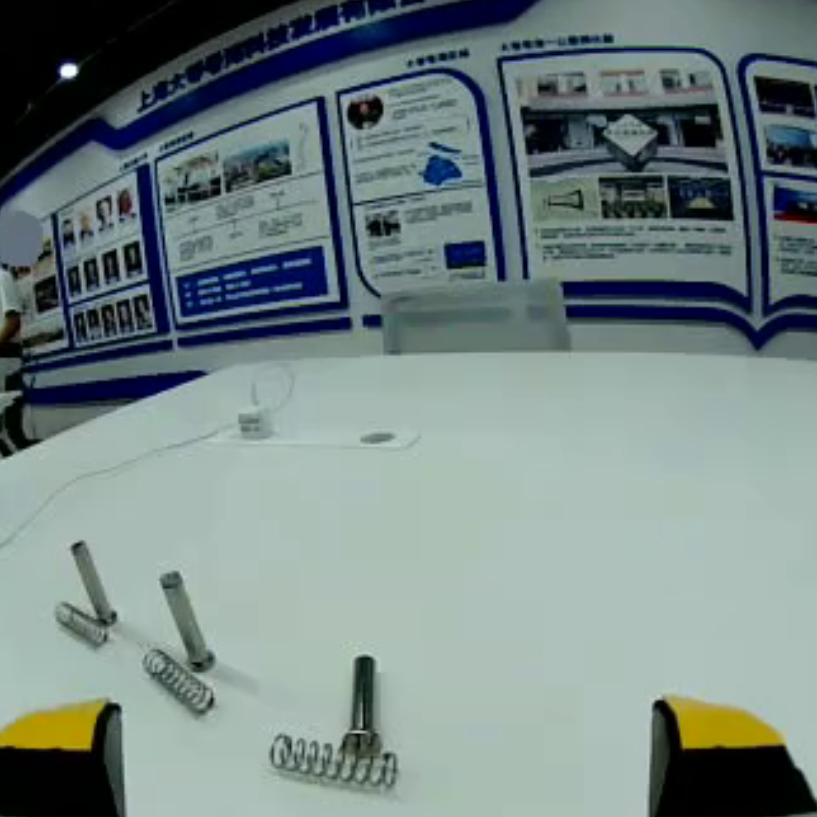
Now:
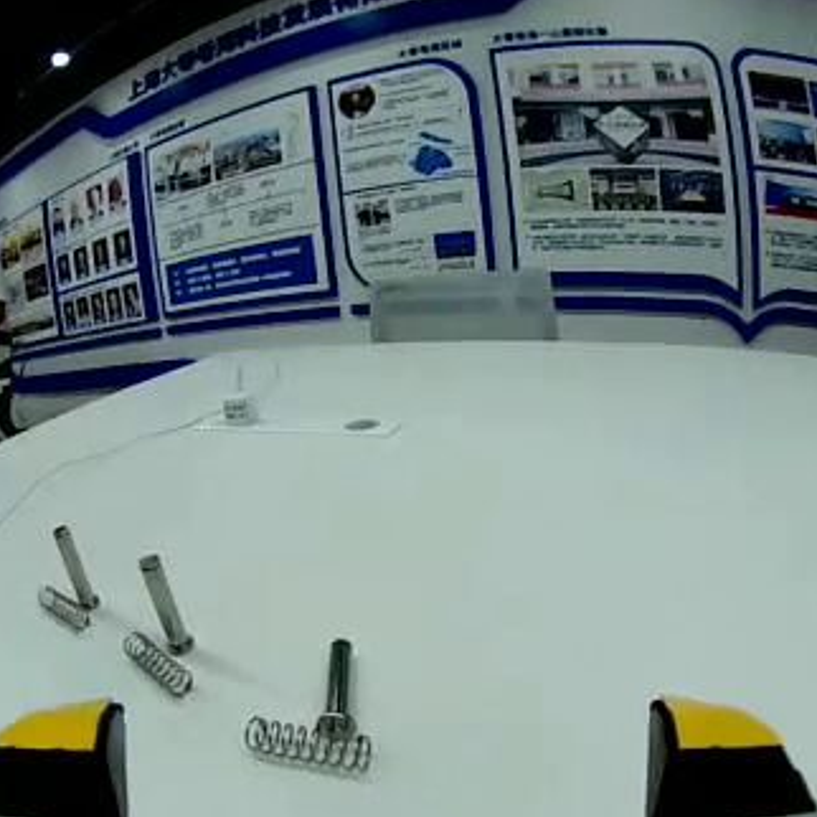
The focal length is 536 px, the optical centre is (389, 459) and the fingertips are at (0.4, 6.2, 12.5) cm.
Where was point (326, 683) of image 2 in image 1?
[351, 700]
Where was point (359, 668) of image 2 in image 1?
[383, 684]
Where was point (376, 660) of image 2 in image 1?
[400, 676]
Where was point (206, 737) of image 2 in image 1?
[229, 753]
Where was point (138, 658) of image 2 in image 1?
[159, 675]
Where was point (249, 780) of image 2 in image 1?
[274, 797]
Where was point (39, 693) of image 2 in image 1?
[40, 697]
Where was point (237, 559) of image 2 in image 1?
[256, 574]
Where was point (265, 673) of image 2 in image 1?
[286, 689]
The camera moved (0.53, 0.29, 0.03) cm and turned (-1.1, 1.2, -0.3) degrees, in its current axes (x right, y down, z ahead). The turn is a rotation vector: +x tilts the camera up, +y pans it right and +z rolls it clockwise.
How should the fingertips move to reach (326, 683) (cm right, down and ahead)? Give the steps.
Same point in image 1: (351, 700)
Lens distortion: too large to triangulate
Depth by eye ≈ 24.1 cm
Right of the camera ≈ -3.1 cm
Down from the camera ≈ 10.8 cm
From the fingertips = (right, down, depth) − fingertips = (-3.1, 10.8, 24.1) − (0.4, 6.2, 12.5) = (-3.5, 4.6, 11.6) cm
Would closing now pinch that exact spot? no
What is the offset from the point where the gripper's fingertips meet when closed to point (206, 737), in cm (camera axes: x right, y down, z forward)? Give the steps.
Same point in image 1: (229, 753)
Lens distortion: too large to triangulate
Depth by eye ≈ 20.9 cm
Right of the camera ≈ -8.3 cm
Down from the camera ≈ 12.6 cm
From the fingertips = (right, down, depth) − fingertips = (-8.3, 12.6, 20.9) − (0.4, 6.2, 12.5) = (-8.7, 6.4, 8.4) cm
Would closing now pinch that exact spot? no
